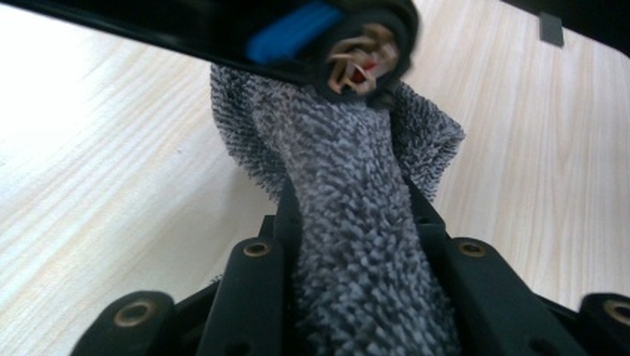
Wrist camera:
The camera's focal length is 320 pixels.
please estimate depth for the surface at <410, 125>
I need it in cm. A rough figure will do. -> 12 centimetres
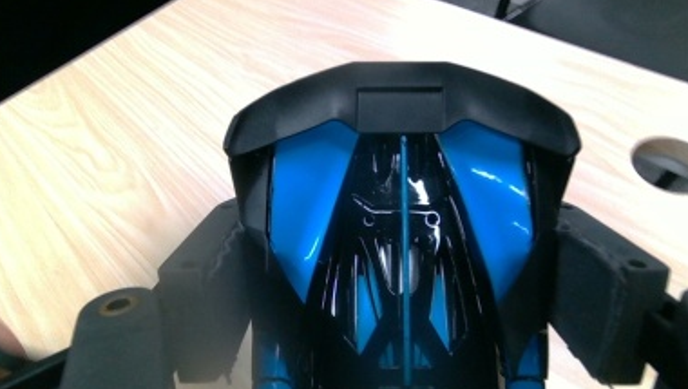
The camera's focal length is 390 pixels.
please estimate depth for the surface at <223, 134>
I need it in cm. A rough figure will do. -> 35 centimetres
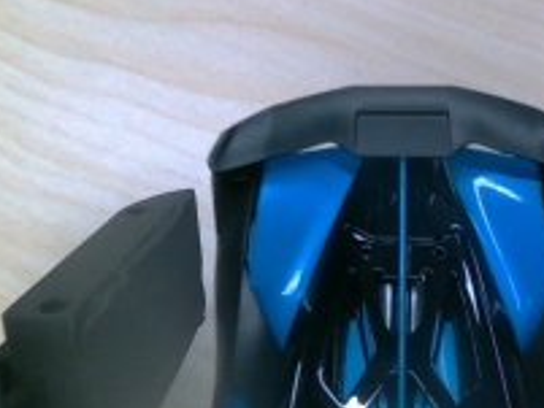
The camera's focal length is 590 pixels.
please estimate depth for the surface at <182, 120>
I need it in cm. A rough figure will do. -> 15 centimetres
